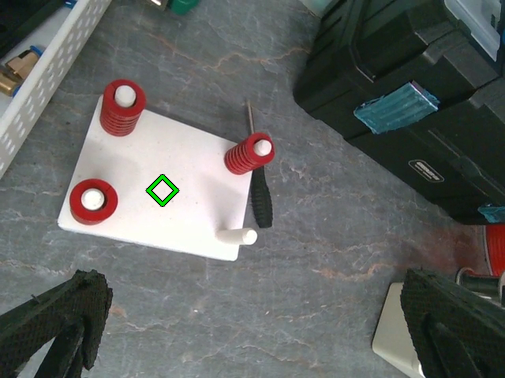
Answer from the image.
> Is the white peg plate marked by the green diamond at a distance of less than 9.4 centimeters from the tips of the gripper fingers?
no
